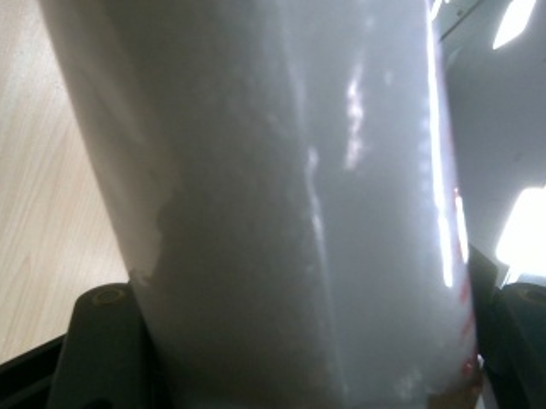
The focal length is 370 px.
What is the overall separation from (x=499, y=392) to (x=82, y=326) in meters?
0.077

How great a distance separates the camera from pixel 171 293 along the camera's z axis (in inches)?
2.38

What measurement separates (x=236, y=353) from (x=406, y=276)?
31mm

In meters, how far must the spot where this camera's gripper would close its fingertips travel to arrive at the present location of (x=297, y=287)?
0.056

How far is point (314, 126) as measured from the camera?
0.052 meters

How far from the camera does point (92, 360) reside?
6.0 cm

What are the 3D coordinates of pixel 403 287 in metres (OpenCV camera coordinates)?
(0.021, 0.014, 0.061)

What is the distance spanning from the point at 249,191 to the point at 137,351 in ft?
0.115

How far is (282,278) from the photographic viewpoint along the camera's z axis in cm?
5.6

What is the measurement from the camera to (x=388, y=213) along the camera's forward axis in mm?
58

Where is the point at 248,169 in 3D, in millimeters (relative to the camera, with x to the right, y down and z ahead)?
(-3, -5, 52)

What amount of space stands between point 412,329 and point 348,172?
1.17 inches

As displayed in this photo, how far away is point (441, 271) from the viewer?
6.3cm

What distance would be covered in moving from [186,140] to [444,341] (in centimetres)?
5.5

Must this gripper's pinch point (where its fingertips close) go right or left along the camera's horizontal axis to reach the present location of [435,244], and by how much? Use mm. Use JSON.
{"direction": "right", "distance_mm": 20}

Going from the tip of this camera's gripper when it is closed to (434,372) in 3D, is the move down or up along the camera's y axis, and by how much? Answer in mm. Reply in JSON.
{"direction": "down", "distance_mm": 23}

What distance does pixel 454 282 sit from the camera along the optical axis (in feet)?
0.212

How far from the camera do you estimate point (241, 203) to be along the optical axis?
5.3 centimetres

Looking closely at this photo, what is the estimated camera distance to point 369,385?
0.062m

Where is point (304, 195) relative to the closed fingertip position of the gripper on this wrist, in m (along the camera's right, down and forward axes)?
(-0.002, -0.008, -0.059)

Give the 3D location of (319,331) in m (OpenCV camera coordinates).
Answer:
(0.007, 0.020, 0.059)
